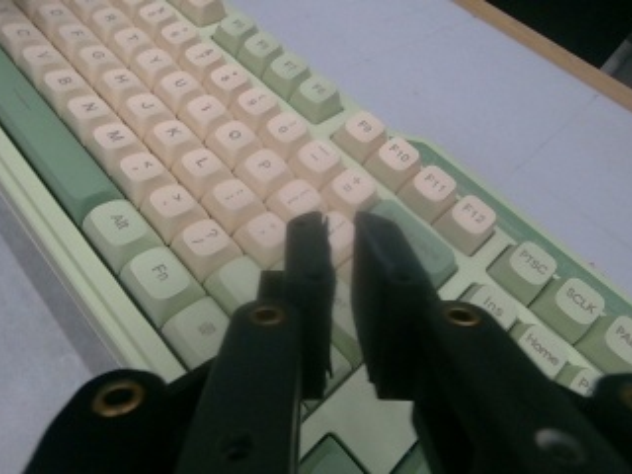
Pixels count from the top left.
Depth to pixel (76, 253), please. Report lengths in centimetres. Answer: Around 13.5 cm
Distance from pixel (591, 370) to pixel (500, 170), in centimetres? Answer: Around 14.1 cm
Give me the range from the camera to pixel (591, 370). Report lengths in centimetres. Answer: Around 13.7 cm
distance from camera to pixel (196, 54), in centimetres? Answer: Around 19.1 cm
Give me the depth of pixel (166, 192). Report lengths in centimetres. Answer: Around 14.7 cm
